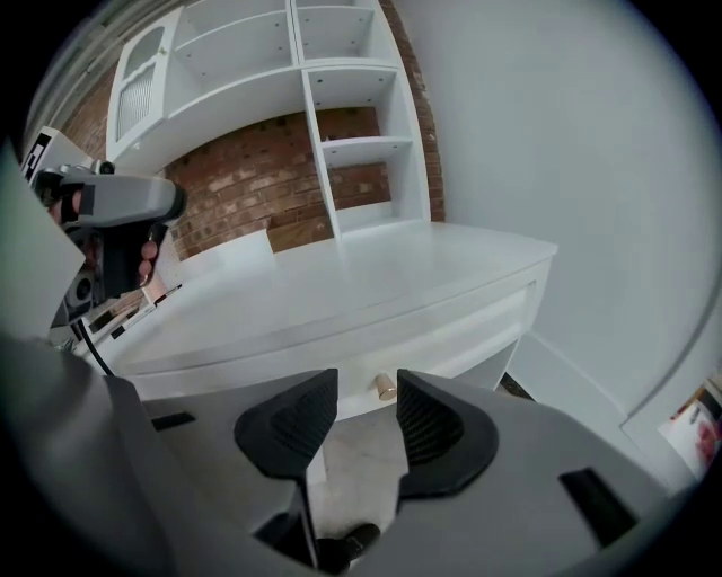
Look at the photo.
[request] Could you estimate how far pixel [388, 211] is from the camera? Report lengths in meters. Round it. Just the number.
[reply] 0.68
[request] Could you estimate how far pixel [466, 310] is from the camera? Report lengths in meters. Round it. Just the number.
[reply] 0.17
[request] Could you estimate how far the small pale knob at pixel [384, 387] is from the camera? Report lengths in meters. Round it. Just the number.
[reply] 0.15
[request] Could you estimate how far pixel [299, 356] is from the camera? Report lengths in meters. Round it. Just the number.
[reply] 0.14
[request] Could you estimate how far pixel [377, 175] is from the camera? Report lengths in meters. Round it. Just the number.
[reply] 0.68
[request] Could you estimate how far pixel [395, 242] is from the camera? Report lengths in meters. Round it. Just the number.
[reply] 0.32
